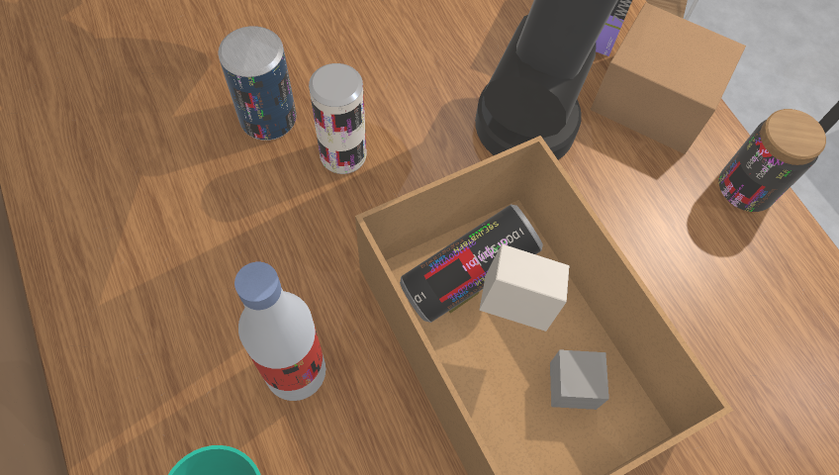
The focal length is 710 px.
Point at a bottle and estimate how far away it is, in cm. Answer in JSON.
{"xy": [279, 333], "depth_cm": 54.2}
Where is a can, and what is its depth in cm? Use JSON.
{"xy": [338, 117], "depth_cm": 69.9}
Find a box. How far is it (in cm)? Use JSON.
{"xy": [667, 77], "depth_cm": 76.9}
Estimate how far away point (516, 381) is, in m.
0.701
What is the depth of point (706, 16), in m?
2.014
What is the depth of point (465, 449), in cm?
62.1
